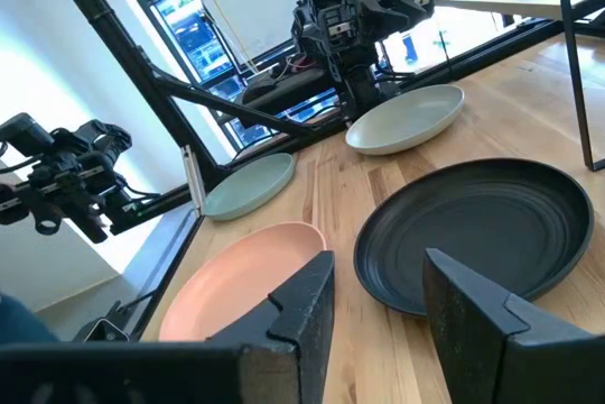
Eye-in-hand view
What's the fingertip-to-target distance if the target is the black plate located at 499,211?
I estimate 26.4cm.

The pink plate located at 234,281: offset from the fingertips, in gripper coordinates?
It's 14.8cm to the left, 19.2cm down and 29.0cm forward in the gripper's frame.

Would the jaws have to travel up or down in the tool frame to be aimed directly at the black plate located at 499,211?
It's down.

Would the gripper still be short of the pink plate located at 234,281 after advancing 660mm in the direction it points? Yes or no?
no

